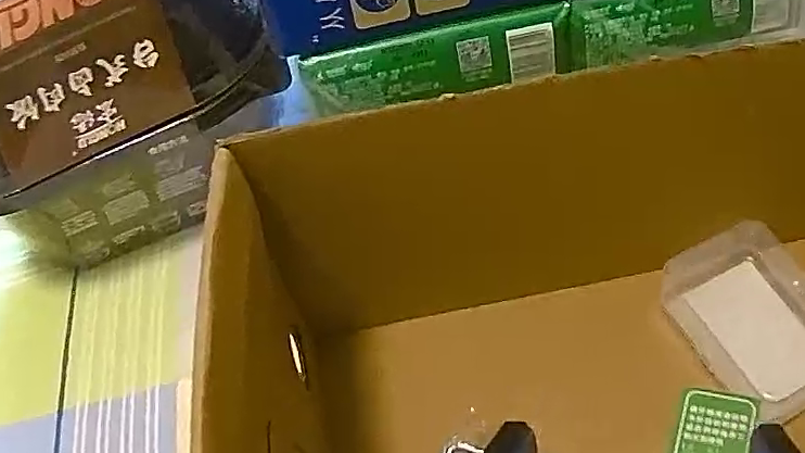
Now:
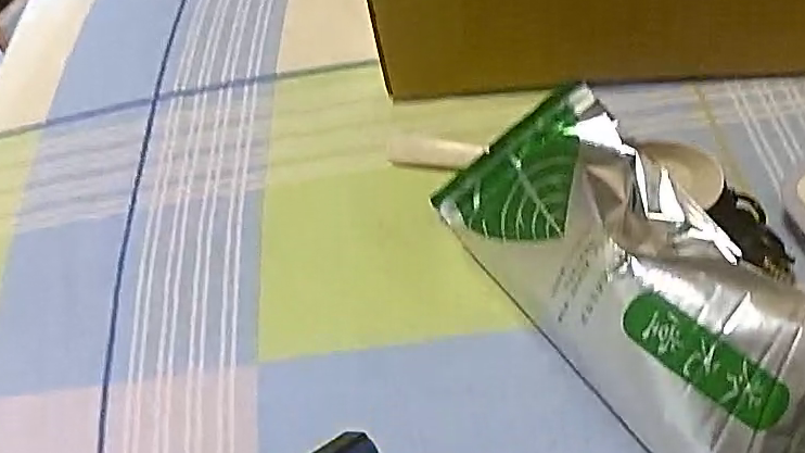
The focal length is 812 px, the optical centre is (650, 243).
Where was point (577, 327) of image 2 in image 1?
out of view
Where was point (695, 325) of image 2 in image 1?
out of view
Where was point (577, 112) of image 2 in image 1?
out of view
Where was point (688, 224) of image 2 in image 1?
out of view
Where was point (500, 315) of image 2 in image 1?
out of view
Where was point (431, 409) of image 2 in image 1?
out of view
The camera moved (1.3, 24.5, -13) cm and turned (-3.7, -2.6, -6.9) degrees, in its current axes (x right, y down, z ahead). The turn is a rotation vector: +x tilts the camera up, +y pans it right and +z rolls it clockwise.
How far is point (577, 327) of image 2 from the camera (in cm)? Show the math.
Same point in image 1: out of view, so can't triangulate
Depth by eye ≈ 28.7 cm
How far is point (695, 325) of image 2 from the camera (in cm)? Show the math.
Same point in image 1: out of view, so can't triangulate
Depth by eye ≈ 26.7 cm
